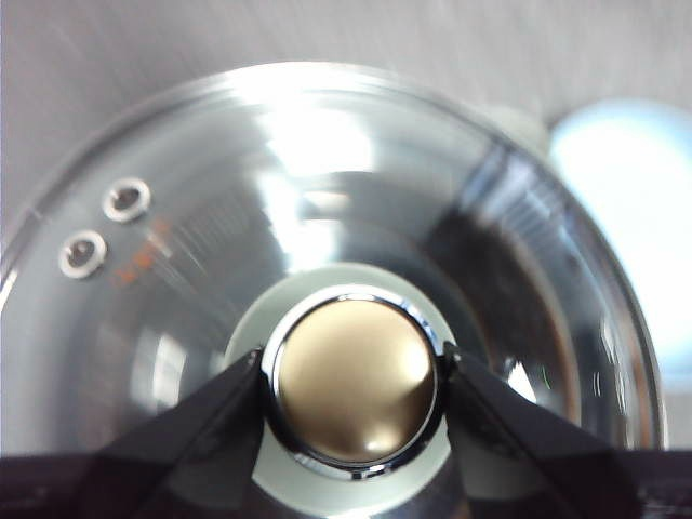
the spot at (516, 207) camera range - 185 mm
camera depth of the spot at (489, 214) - 187 mm
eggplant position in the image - not in view
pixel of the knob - (356, 381)
